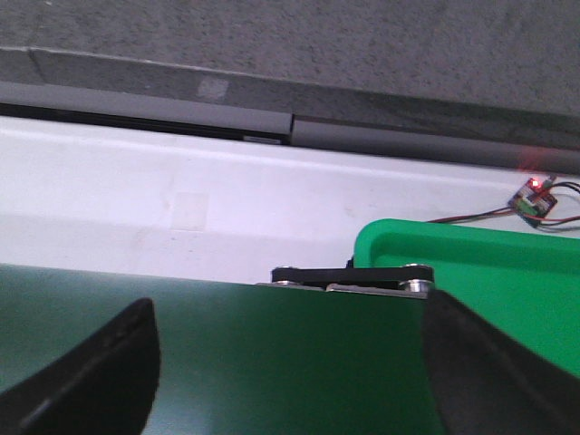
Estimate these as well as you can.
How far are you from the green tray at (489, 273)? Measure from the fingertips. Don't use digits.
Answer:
thirty-four centimetres
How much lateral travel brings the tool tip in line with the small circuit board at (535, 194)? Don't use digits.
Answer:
twenty-four centimetres right
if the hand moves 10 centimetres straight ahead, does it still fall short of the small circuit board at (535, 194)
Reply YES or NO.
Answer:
YES
